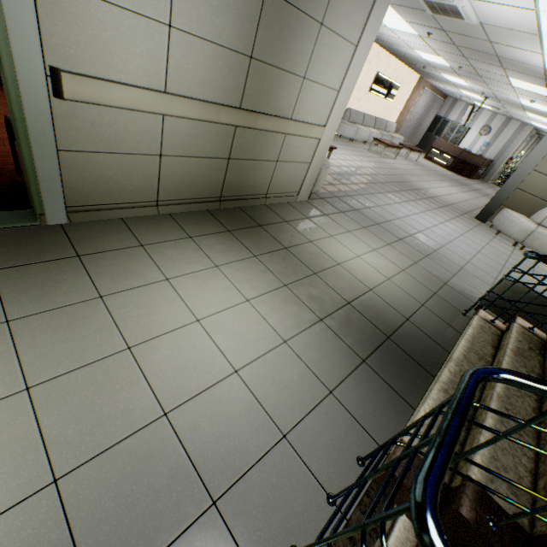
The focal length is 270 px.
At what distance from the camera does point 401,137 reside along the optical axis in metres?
15.0

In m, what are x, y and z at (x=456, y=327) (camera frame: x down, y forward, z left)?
(0.63, 3.19, -2.14)

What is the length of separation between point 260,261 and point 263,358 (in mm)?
1206

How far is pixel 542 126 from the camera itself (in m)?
13.5

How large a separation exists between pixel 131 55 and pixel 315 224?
2.85 m

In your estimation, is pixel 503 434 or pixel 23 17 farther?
pixel 23 17

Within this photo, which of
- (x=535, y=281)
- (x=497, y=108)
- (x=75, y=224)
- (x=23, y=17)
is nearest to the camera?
(x=23, y=17)

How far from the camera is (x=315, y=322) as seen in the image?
8.19 ft

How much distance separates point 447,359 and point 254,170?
9.84 feet

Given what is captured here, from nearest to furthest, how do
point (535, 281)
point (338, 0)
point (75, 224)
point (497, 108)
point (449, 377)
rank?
point (449, 377) → point (75, 224) → point (338, 0) → point (535, 281) → point (497, 108)

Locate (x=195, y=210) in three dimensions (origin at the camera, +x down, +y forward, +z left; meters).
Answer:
(-0.76, 3.32, 0.95)

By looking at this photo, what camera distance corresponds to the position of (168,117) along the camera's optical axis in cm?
248

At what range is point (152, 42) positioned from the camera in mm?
2064

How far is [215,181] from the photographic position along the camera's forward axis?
328 centimetres

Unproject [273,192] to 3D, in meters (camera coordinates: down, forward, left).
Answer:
(-1.21, 4.10, 0.01)

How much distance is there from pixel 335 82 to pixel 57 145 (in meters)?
3.21

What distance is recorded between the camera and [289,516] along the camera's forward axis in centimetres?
136

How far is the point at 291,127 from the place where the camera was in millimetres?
3457

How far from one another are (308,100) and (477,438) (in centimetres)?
371

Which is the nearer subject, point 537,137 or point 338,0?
point 338,0

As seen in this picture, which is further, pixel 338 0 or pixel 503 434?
pixel 338 0

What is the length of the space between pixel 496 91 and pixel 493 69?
3660 mm

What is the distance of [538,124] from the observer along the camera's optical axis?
1348cm
